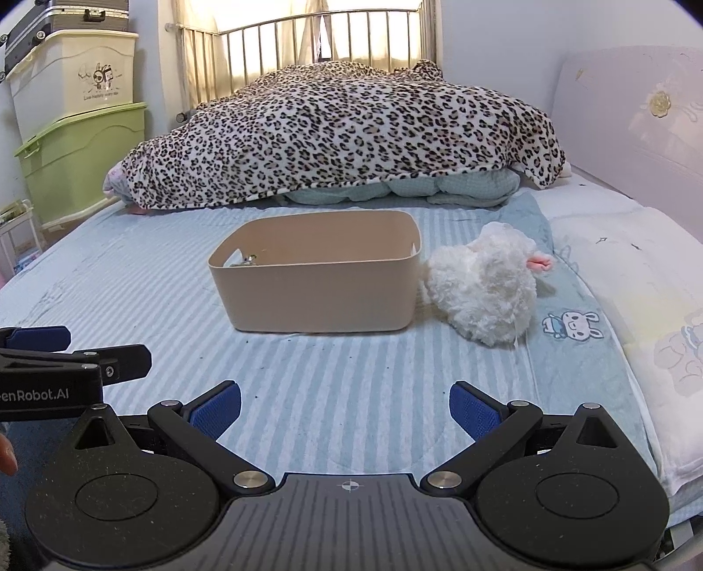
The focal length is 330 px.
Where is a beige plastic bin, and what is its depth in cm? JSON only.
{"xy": [317, 286], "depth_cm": 40.0}
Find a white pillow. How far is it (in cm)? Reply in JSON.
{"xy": [628, 272], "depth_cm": 41.4}
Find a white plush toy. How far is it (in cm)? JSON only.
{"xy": [483, 286], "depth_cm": 39.0}
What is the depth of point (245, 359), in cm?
41.8
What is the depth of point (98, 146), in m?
1.00
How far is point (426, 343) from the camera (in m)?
0.43
